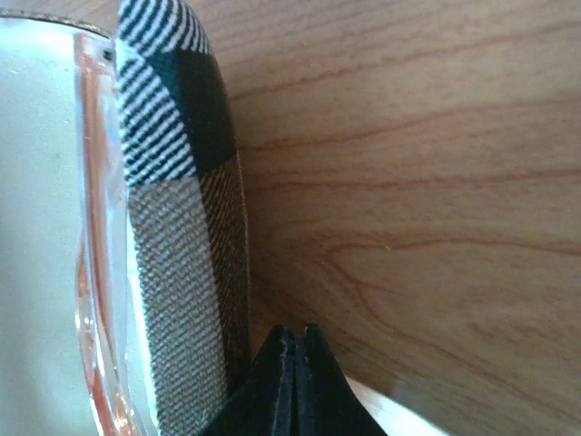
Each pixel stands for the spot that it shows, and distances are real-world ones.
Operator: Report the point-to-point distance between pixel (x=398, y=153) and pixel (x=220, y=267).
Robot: 4.0 centimetres.
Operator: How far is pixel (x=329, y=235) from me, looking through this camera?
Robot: 8.6 centimetres.
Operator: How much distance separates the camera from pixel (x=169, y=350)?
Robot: 6.1 centimetres.
